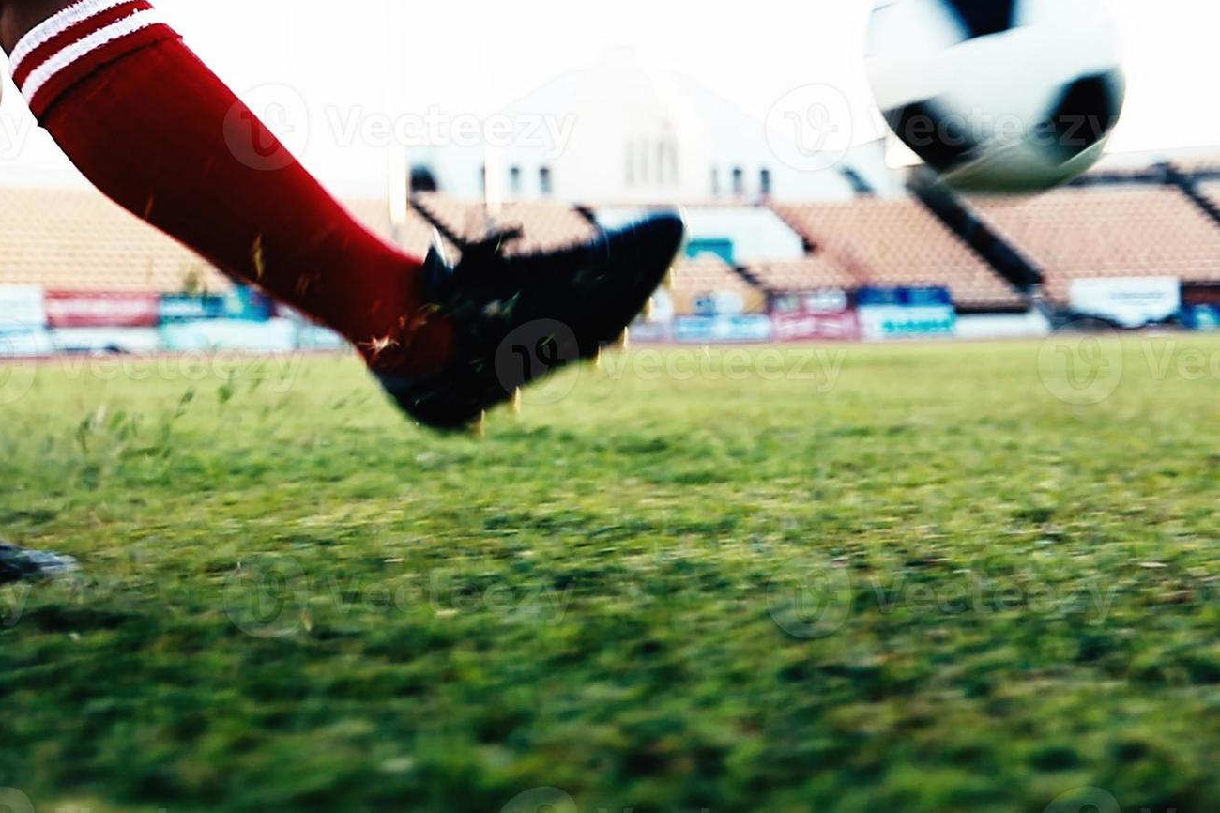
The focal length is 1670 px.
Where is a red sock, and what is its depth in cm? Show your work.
Position in the image: (217, 175)
Endpoints: (40, 24), (439, 364)
Apparent size = sqrt((439 - 40)^2 + (364 - 24)^2) = 524 px
True size ≈ 31.4 cm
Distance from the camera = focal length * true size / apparent size = 1670 * 31.4 / 524 = 100.1 cm
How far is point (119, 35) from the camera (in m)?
0.979
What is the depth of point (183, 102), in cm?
99.1
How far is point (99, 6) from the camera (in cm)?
97.5
